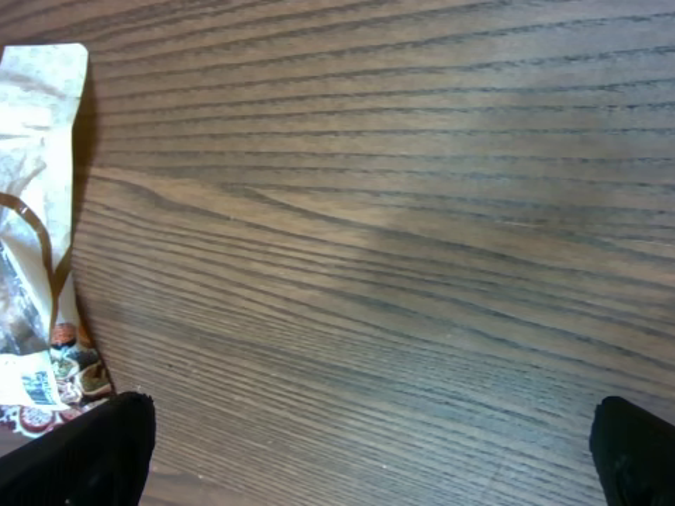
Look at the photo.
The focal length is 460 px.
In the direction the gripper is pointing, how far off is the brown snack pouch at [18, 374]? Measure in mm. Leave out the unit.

116

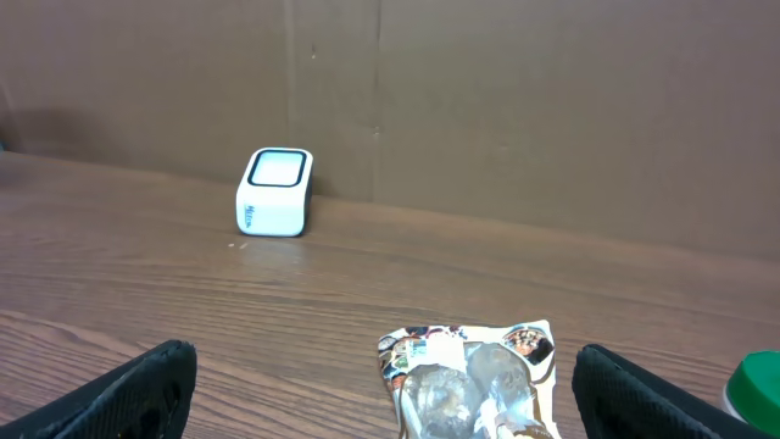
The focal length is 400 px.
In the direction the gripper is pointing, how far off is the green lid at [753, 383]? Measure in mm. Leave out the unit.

103

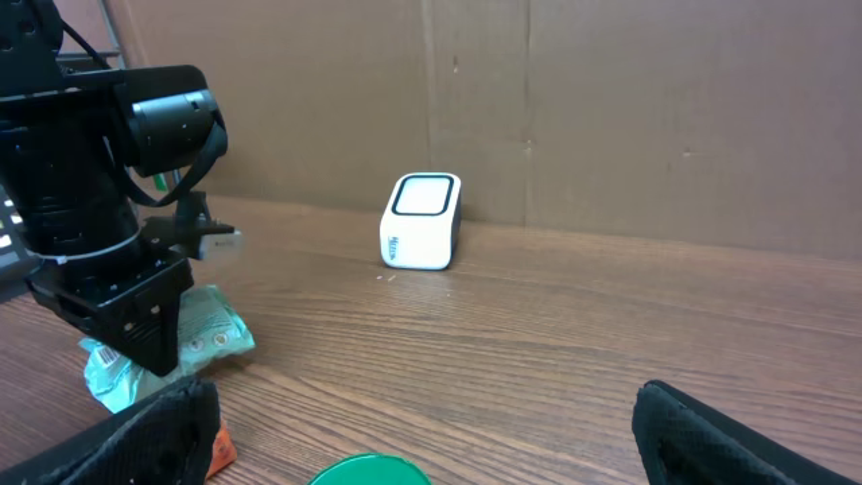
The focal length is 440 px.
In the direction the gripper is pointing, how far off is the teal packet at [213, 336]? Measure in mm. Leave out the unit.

218

